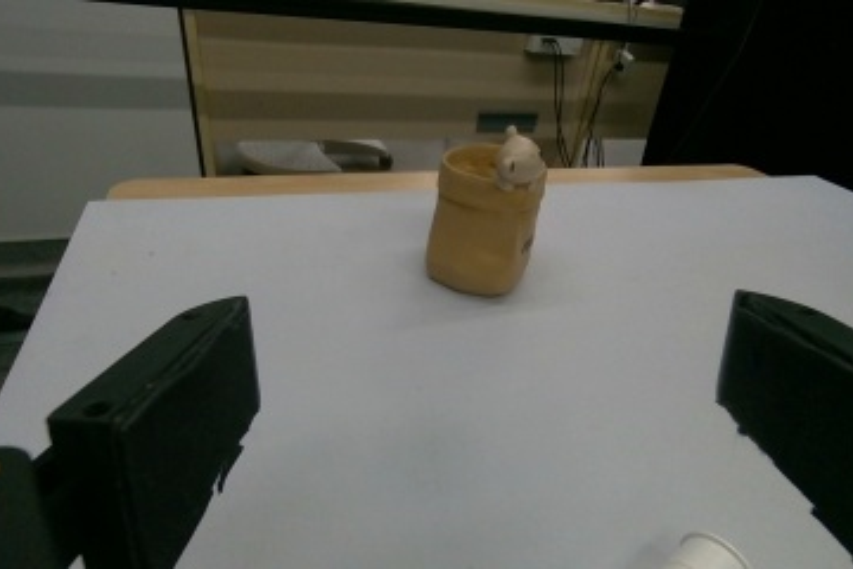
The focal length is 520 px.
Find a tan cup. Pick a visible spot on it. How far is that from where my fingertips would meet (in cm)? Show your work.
Where the fingertips would meet: at (478, 318), depth: about 11.4 cm
Tan cup: at (479, 243), depth: about 31.8 cm
Forward = object depth - fingertip depth = 31.8 - 11.4 = 20.4 cm
Right of the fingertips: about 1.8 cm
Down from the fingertips: about -3.3 cm
Distance = sqrt(forward^2 + right^2 + down^2) = sqrt(20.4^2 + 1.8^2 + (-3.3)^2) = 20.7 cm
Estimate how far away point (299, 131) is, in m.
1.44
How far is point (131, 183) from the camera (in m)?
0.47
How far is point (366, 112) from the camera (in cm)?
146.6
